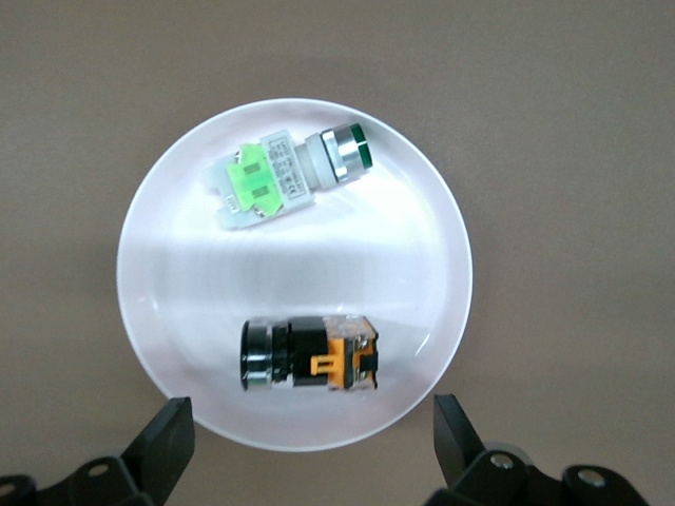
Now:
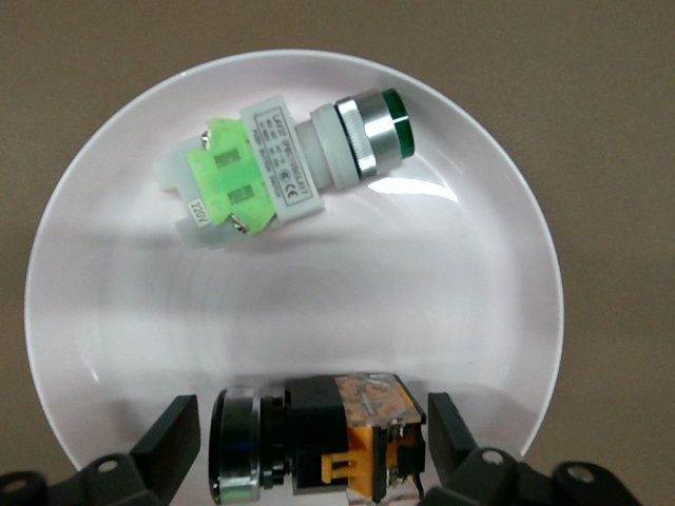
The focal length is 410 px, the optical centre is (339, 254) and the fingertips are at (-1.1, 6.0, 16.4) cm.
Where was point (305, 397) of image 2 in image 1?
[301, 324]
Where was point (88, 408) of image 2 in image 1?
[155, 336]
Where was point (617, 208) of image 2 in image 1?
[517, 201]
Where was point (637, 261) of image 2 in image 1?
[531, 238]
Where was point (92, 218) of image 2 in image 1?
[159, 208]
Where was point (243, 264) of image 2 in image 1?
[260, 239]
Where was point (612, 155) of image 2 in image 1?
[513, 165]
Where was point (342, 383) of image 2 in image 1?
[327, 319]
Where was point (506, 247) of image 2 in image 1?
[438, 229]
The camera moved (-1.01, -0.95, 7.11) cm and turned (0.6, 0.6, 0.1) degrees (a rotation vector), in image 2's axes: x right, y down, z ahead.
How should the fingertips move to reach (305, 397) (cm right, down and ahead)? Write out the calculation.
Same point in image 1: (301, 324)
Lens distortion: small
Corrected for the turn = (301, 324) rotated by (-0.6, -0.6, -0.1) degrees = (297, 329)
Shift in y = 329 - 397 = -68 px
Pixels from centre = 329 - 254 = 75 px
Depth = (focal length * move down - pixels from centre * move ahead) / shift = (410 * (-0.95) - 75 * 7.11) / (-68) = (-389.5 - 533.25) / (-68) = -922.75 / (-68) = 13.6 cm
Right of the camera = (x - centre x) * depth / focal length = (305 - 339) * 13.6 / 410 = -1.1 cm
Down from the camera = (y - centre y) * depth / focal length = (397 - 254) * 13.6 / 410 = 4.7 cm
From the fingertips = (right, down, depth) - fingertips = (-1.1, 4.7, 13.6) - (-1.1, 6.0, 16.4) = (0.0, -1.3, -2.8) cm
Would closing now pinch that exact spot? maybe
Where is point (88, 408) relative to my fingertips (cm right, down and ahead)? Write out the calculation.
Same point in image 1: (155, 336)
Lens distortion: small
Corrected for the turn = (155, 336) rotated by (-0.6, -0.6, -0.1) degrees = (150, 341)
Shift in y = 341 - 408 = -67 px
Pixels from centre = 341 - 254 = 87 px
Depth = (focal length * move down - pixels from centre * move ahead) / shift = (410 * (-0.95) - 87 * 7.11) / (-67) = (-389.5 - 618.57) / (-67) = -1008.07 / (-67) = 15.0 cm
Right of the camera ~ -9.3 cm
Down from the camera ~ 5.8 cm
From the fingertips = (right, down, depth) - fingertips = (-9.3, 5.8, 15.0) - (-1.1, 6.0, 16.4) = (-8.2, -0.2, -1.4) cm
Would closing now pinch that exact spot? no
